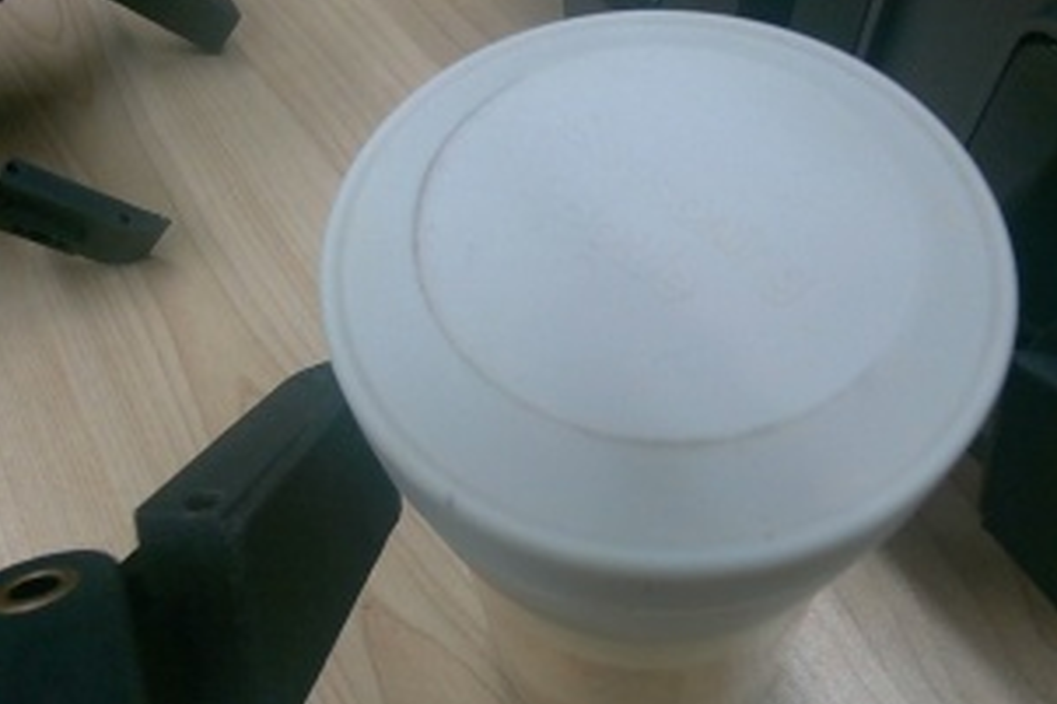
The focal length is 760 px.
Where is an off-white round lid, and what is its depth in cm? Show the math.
Position in the image: (670, 264)
Edges: (327, 295), (1013, 295)
Size in the image = 1013 - 327 = 686 px
Physical size ~ 6.4 cm
Distance from the camera = focal length * physical size / size in the image = 760 * 6.4 / 686 = 7.1 cm
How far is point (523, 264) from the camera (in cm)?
7.2
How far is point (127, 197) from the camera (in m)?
0.23
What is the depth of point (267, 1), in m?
0.28
